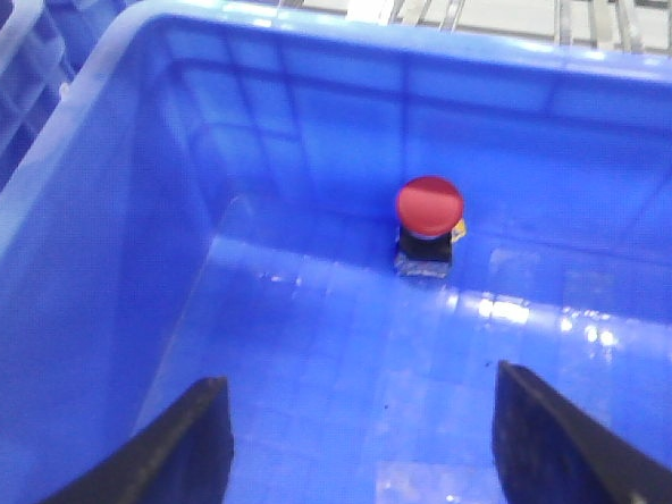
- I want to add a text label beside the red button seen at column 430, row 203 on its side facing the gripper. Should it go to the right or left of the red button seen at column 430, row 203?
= left
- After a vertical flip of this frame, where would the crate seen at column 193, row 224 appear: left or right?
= left
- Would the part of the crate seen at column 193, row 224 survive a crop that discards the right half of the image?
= yes
